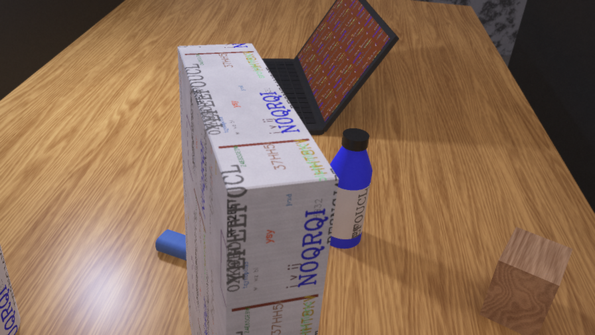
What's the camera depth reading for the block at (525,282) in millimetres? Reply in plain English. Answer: The depth is 562 mm.
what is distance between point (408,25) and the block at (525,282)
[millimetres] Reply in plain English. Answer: Around 1005 mm, point to point.
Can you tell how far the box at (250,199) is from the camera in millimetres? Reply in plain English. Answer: It's 274 mm away.
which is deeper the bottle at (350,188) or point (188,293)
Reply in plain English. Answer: the bottle at (350,188)
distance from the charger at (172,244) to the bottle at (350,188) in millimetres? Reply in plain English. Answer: That's roughly 213 mm.
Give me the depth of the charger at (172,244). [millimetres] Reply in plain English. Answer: I'd estimate 642 mm.
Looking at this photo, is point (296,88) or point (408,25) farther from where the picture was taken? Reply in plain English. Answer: Point (408,25).
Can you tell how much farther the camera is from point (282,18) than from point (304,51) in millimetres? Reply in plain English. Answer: By about 286 mm.
